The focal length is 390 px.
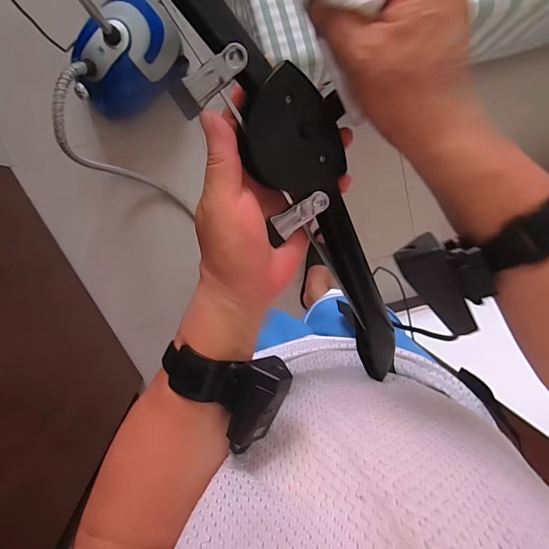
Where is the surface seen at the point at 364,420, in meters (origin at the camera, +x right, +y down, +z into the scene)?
(0.070, 0.116, 0.307)

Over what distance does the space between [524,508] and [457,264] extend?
15.8 centimetres

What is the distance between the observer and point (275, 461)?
1.013ft

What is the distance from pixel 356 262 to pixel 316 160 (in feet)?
0.303

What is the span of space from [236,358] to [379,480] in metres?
0.129

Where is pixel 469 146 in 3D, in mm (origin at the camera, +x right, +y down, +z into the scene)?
(114, -75, 245)

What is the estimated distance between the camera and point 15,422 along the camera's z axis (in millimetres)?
833

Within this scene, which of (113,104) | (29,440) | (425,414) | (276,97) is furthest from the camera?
(113,104)

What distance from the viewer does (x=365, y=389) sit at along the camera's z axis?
0.354m

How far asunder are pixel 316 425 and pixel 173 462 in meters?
0.118

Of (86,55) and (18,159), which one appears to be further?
(18,159)

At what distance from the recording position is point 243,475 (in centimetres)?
29.8

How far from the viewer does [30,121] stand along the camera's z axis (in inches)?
47.19

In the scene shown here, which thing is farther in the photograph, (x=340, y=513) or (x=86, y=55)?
(x=86, y=55)

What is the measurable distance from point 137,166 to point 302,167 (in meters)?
1.103

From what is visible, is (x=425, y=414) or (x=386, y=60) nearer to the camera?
(x=386, y=60)

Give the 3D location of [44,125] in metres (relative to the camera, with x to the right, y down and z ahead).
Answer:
(-0.734, -0.471, 1.203)

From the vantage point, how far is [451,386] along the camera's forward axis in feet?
1.621

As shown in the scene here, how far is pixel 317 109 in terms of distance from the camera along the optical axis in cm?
28.0

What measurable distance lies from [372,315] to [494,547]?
0.179 metres

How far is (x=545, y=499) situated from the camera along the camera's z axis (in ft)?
0.897

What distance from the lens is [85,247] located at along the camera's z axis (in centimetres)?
126.4

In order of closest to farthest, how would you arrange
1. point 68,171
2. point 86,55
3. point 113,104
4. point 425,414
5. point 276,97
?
1. point 276,97
2. point 425,414
3. point 86,55
4. point 113,104
5. point 68,171
